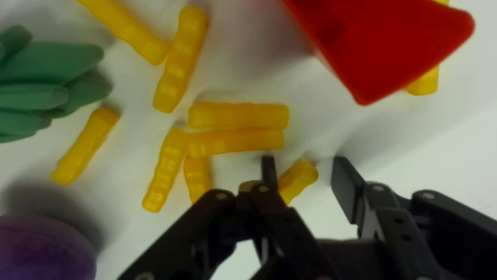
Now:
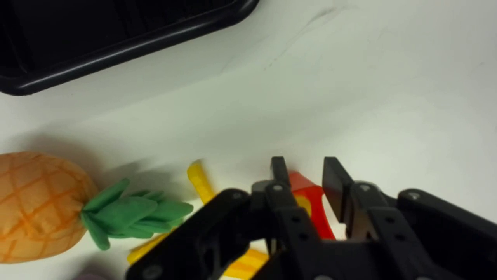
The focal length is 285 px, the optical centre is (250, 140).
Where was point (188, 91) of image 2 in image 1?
out of view
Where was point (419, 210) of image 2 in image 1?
on the gripper
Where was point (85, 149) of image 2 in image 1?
out of view
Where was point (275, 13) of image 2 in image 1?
out of view
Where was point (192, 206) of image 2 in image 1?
[98, 47]
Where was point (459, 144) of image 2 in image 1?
out of view
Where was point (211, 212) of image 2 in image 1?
on the gripper
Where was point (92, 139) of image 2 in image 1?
out of view
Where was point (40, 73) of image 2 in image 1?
out of view
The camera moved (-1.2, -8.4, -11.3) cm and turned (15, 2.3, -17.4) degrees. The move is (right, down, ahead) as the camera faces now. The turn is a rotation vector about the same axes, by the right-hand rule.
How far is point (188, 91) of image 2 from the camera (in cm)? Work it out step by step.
In image 1: out of view, so can't triangulate
Depth ≈ 25.2 cm
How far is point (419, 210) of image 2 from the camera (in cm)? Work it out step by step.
In image 1: it moves with the camera, so can't triangulate
Depth ≈ 11.3 cm
